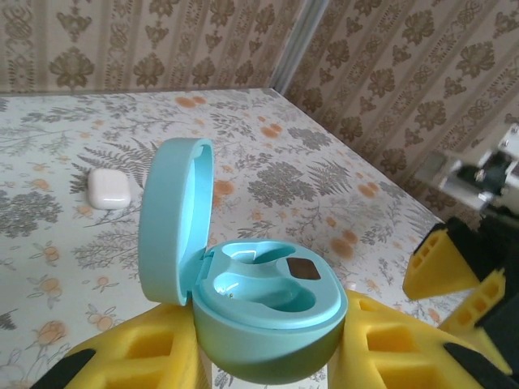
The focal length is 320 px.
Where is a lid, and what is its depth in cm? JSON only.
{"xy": [174, 219], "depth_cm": 5.9}
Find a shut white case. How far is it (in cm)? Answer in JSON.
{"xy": [108, 188], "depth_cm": 36.0}
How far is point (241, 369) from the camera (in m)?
0.068
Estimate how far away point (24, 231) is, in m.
0.304
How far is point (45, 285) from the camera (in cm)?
27.6
